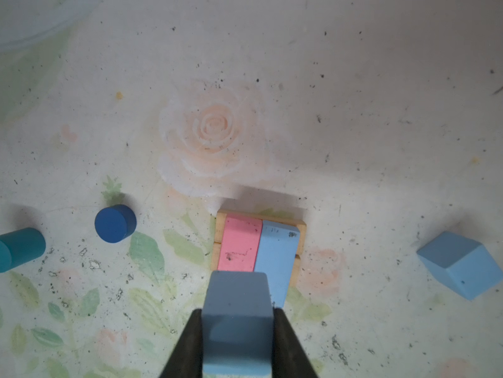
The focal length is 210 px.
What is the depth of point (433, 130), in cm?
16.8
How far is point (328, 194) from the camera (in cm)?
18.2
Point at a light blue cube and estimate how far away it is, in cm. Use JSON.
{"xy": [461, 264], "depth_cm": 15.1}
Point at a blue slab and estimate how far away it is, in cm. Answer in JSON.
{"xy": [236, 310], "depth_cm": 8.7}
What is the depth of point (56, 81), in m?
0.187
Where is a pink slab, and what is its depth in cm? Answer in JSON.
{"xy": [242, 227], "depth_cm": 16.2}
